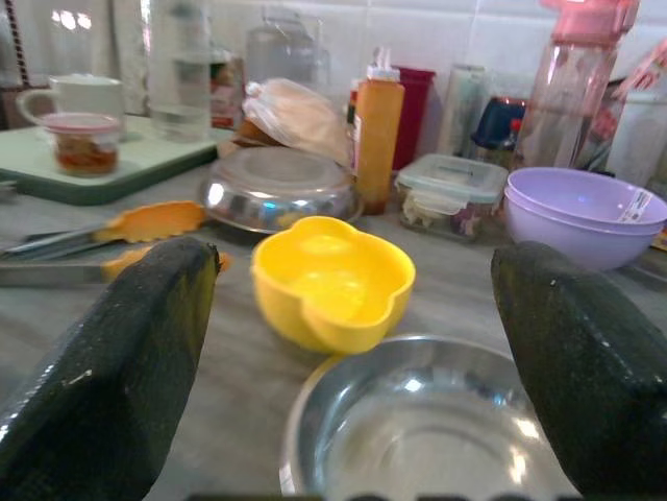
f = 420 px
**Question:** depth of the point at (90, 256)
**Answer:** 14.4 in or so.

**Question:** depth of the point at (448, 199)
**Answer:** 17.4 in or so.

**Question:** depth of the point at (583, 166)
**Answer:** 23.4 in or so.

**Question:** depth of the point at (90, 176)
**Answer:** 19.1 in or so.

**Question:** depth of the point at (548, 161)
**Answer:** 20.5 in or so.

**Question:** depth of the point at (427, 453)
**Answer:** 8.6 in or so.

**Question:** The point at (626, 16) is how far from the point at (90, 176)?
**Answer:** The distance is about 24.0 in.

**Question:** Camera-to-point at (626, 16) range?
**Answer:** I'd estimate 17.5 in.

